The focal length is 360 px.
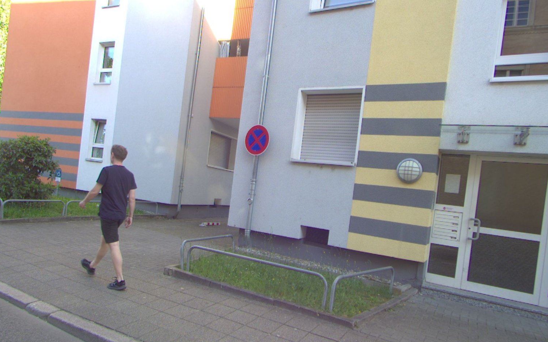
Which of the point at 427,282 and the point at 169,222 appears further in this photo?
the point at 169,222

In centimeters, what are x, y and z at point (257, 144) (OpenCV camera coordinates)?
(-33, -50, 717)

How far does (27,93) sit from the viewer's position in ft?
49.4

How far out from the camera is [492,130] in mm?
5560

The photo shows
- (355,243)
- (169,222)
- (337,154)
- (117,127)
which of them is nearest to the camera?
(355,243)

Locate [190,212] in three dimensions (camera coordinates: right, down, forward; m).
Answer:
(-3.07, 1.49, 13.03)

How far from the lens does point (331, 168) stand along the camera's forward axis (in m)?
6.59

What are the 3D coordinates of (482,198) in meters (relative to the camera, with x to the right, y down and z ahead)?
(3.31, 0.42, 5.85)

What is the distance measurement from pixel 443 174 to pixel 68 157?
1328cm

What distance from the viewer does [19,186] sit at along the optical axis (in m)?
9.03

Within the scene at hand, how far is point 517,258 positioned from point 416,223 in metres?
1.50

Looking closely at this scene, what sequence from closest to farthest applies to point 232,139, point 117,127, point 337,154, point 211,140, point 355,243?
point 355,243 → point 337,154 → point 117,127 → point 211,140 → point 232,139

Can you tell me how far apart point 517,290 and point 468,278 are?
0.64 m

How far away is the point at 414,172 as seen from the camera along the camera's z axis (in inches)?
231

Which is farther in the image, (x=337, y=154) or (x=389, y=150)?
(x=337, y=154)

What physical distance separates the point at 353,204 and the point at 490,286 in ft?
7.93

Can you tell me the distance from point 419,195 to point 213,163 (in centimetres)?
983

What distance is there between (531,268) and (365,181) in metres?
2.69

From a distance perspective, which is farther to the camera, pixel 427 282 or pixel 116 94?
pixel 116 94

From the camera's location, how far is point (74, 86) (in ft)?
45.8

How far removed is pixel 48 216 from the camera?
8694mm

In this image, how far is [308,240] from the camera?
6962 mm

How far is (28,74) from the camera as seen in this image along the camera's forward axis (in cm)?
1511
